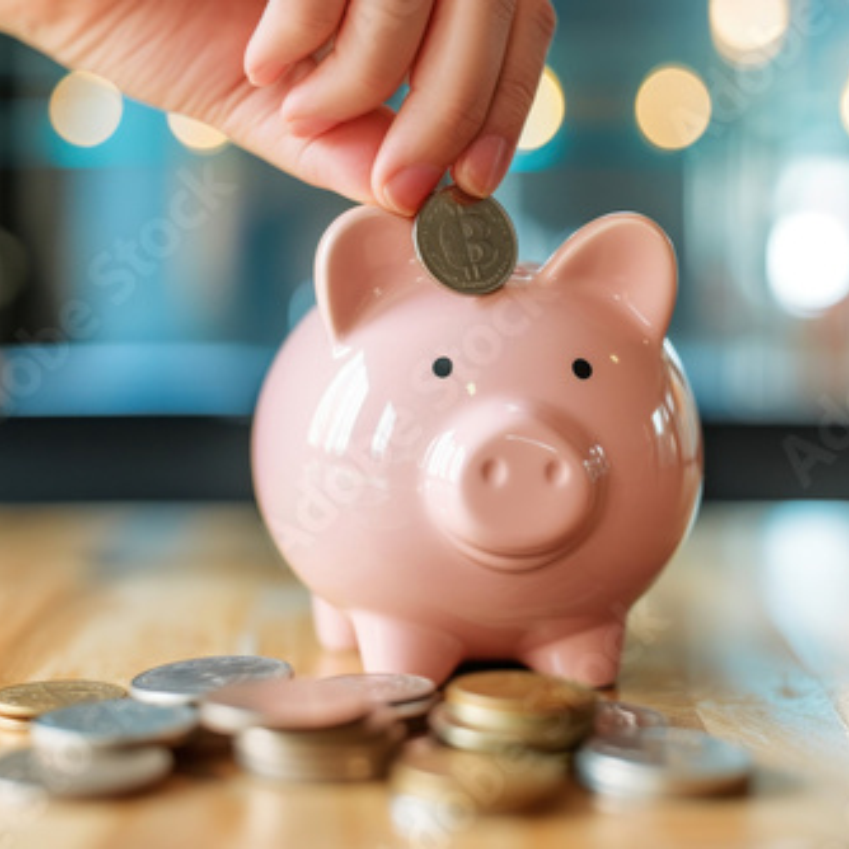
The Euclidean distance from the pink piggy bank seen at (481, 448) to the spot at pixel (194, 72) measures 119 millimeters.
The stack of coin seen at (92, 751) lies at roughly 389 millimeters from the camera.
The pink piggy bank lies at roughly 432 millimeters from the camera.
